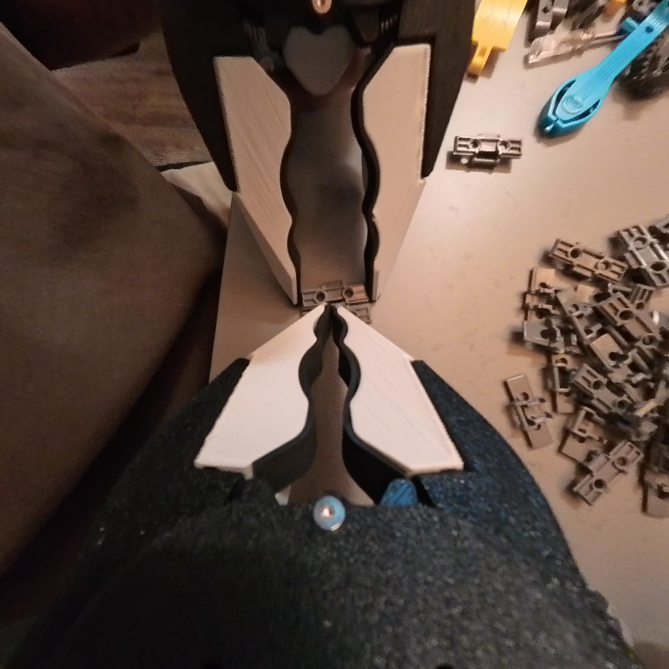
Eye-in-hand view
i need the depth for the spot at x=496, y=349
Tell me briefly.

The distance between the lens and the spot at x=496, y=349 is 15.8 cm.

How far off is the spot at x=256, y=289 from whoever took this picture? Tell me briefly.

The range from the camera to the spot at x=256, y=289 is 17.0 cm.

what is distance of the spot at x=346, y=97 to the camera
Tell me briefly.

From the lens, the spot at x=346, y=97 is about 17.8 cm away.

